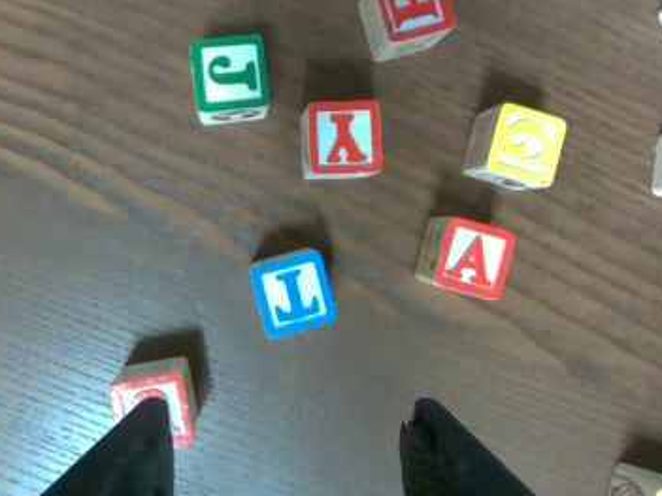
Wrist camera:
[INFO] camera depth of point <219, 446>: 28.2 centimeters
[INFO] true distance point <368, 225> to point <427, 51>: 8.6 centimeters
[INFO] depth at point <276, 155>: 28.0 centimeters
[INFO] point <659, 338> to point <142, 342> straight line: 24.8 centimeters
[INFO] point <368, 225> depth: 28.8 centimeters
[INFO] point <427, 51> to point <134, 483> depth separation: 21.3 centimeters
